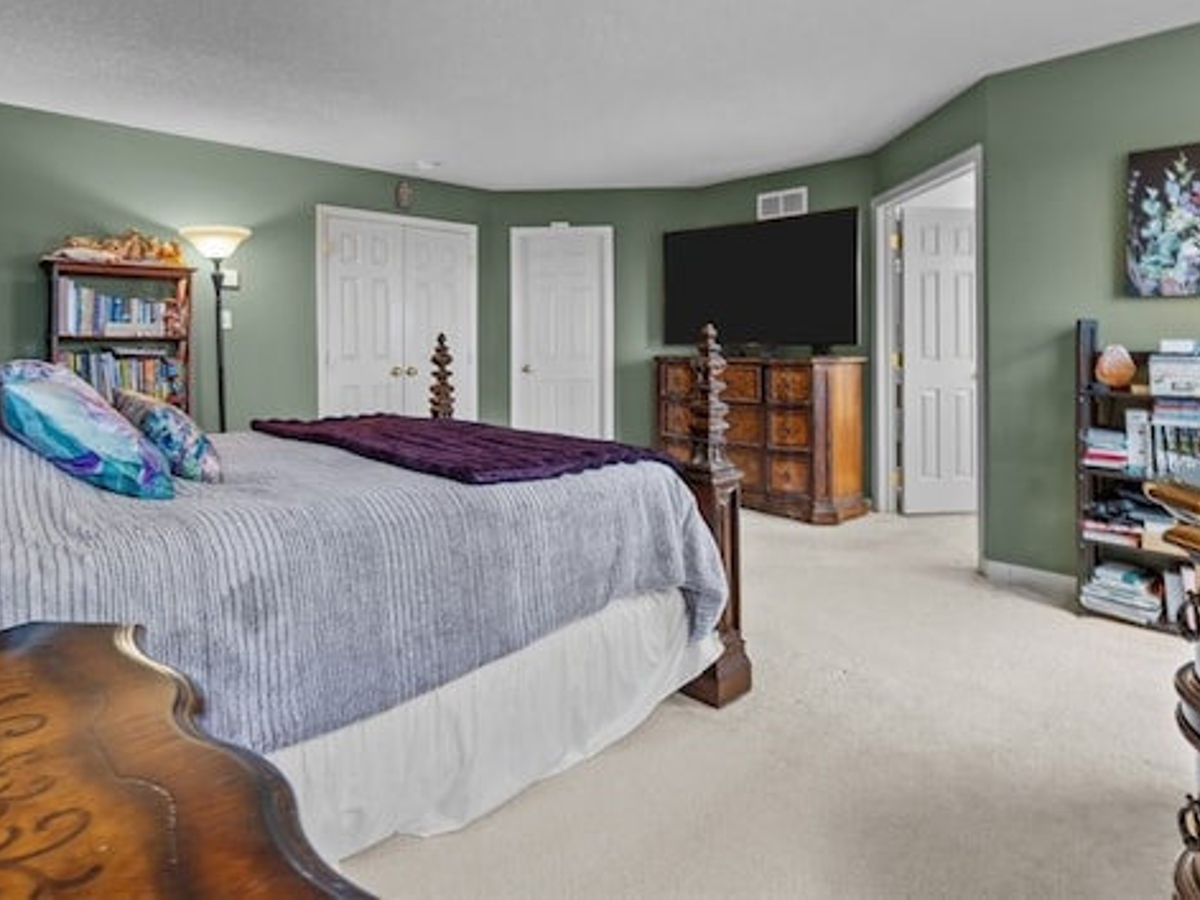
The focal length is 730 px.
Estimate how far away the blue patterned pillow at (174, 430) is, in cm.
192.3
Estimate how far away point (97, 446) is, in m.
1.596
